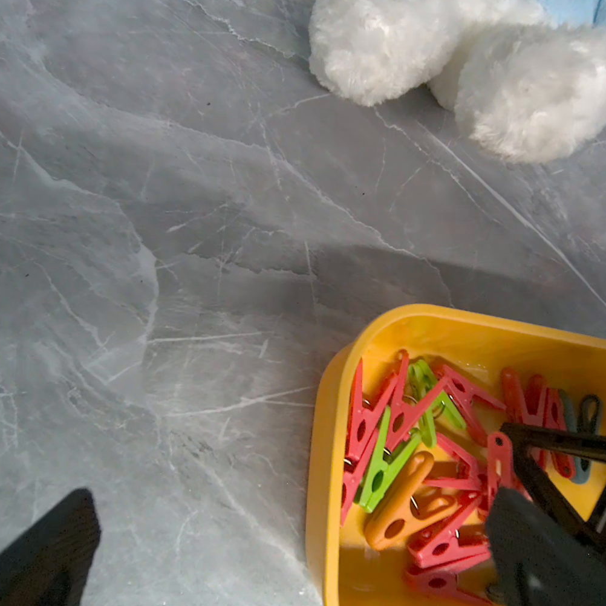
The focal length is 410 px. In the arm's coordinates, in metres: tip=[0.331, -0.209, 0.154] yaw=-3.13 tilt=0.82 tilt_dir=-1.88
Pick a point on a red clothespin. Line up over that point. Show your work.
Red clothespin: at (462, 392)
Where the gripper would land: (218, 454)
Offset right in the picture ≈ 0.153 m
Offset up in the picture ≈ 0.031 m
Picture right, in the arm's axes = (cos(yaw), sin(yaw)) = (cos(-3.13), sin(-3.13)) = (-1.000, -0.012)
Picture up, in the arm's axes = (-sin(yaw), cos(yaw)) = (0.012, -1.000)
Move = offset right × picture right + offset up × picture up = 0.153 × (-1.000, -0.012) + 0.031 × (0.012, -1.000) = (-0.153, -0.033) m
Goal = tip + move = (0.331, -0.209) + (-0.153, -0.033) = (0.178, -0.242) m
Length of the move = √((-0.153)² + (-0.033)²) = 0.157 m
Already lined up (within 0.02 m)? 0.157 ≥ 0.02, so no
